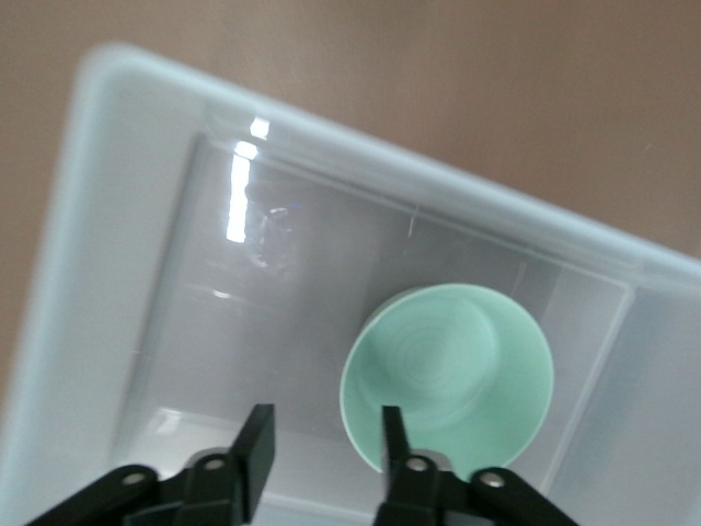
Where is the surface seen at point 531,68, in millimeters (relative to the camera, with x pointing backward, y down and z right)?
(-239, -113, 101)

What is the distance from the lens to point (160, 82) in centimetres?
14.3

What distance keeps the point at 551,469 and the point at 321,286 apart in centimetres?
20.3

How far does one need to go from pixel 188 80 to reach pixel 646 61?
0.837 feet

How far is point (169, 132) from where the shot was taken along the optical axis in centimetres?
20.1

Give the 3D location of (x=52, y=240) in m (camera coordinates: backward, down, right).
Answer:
(-0.229, -0.015, -0.164)

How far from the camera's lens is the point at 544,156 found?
0.248 m

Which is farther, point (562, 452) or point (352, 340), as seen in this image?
point (562, 452)

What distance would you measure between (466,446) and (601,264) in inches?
5.47

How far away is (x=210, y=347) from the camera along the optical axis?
248mm

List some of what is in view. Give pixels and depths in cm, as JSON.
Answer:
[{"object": "sage-green bowl", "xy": [449, 372], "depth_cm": 26.3}]

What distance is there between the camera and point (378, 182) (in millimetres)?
238

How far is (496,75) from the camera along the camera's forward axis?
0.779 feet

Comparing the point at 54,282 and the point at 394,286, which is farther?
the point at 394,286

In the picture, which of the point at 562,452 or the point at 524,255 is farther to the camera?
the point at 562,452

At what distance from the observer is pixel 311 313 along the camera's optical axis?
250 millimetres

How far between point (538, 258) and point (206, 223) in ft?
0.641

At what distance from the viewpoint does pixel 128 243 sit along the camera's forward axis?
0.201 metres
